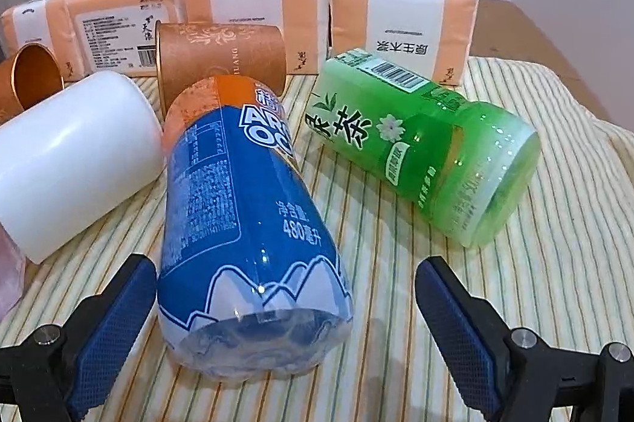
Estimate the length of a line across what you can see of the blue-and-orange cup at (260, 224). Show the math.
True span ≈ 5.6 cm
Edges: (163, 234), (321, 218)
Span in the image = √((321 − 163)² + (234 − 218)²) = 159 px
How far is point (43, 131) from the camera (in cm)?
15.2
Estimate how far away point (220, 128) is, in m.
0.152
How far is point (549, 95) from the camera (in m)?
0.265
